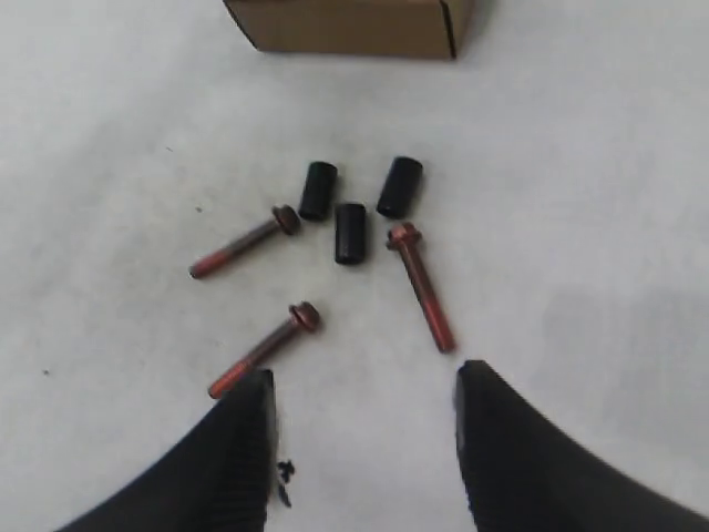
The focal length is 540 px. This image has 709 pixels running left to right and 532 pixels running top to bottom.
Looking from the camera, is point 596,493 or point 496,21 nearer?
point 596,493

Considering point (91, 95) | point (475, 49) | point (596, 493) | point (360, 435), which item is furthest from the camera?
point (91, 95)

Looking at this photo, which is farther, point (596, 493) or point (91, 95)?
point (91, 95)

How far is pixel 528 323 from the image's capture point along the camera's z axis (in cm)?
27.1

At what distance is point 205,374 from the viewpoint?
12.23 inches

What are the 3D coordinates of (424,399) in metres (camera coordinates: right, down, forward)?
(0.032, 0.079, 0.273)

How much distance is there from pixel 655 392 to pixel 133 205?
0.32m

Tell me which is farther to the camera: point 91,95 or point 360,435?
point 91,95

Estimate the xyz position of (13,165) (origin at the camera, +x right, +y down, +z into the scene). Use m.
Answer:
(-0.255, -0.057, 0.405)

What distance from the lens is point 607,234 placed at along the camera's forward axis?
0.28 m

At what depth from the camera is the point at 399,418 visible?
0.896 ft

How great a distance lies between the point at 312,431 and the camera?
0.28 m

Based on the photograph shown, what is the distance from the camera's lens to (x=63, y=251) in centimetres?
36.7

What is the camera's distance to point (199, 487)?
7.6 centimetres

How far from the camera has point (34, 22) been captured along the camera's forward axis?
0.45 meters

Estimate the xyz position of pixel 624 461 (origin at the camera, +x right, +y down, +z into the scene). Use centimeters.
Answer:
(11.6, 9.6, 24.0)

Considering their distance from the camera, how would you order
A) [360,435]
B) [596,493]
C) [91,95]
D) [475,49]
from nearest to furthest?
[596,493], [360,435], [475,49], [91,95]

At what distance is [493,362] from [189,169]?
0.751 ft

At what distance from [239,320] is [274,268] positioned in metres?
0.04

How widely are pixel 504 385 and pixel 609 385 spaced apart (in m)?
0.18

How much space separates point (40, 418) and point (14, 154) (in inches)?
7.82

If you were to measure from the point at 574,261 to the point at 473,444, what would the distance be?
0.629 feet

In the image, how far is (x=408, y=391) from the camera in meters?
0.28
